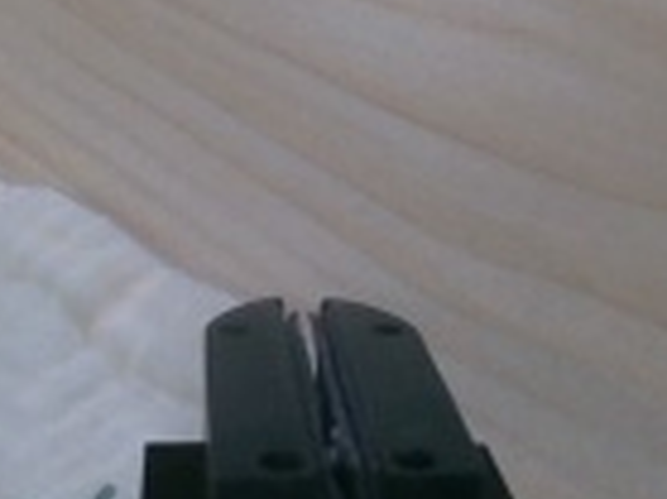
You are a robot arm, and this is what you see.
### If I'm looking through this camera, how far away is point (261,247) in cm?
Approx. 14.0 centimetres.

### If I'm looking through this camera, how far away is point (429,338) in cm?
Approx. 13.0 centimetres.

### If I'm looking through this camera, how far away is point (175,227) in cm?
Approx. 14.3 centimetres.

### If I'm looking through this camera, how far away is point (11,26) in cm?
Approx. 16.8 centimetres.

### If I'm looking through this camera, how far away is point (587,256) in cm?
Approx. 13.5 centimetres.

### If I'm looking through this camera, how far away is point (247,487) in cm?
Approx. 7.5 centimetres.

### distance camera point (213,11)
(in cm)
Approx. 16.6 centimetres.

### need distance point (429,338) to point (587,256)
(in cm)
Approx. 2.3 centimetres.

